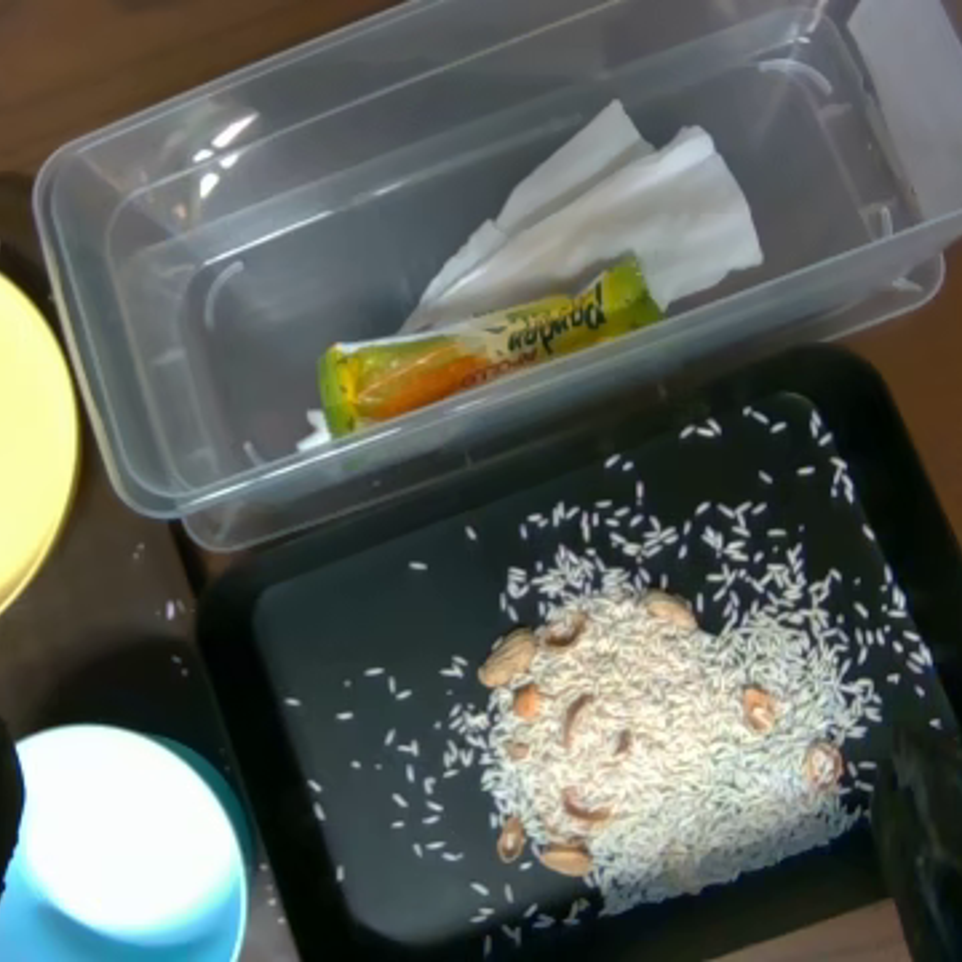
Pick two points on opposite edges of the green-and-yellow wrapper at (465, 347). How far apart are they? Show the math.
True span ≈ 13.2 cm
Edge pixels: (321, 396), (645, 288)
Apparent span = √((645 - 321)² + (396 - 288)²) = 342 px
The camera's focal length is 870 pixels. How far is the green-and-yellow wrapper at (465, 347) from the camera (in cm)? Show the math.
Distance from the camera = focal length · true span / apparent span = 870 · 13.2 / 342 = 33.6 cm
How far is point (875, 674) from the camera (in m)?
0.331
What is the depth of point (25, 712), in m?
0.368
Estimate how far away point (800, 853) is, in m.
0.325
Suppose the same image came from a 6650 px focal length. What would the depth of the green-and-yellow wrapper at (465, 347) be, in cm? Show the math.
Distance from the camera = focal length · true span / apparent span = 6650 · 13.2 / 342 = 256.7 cm
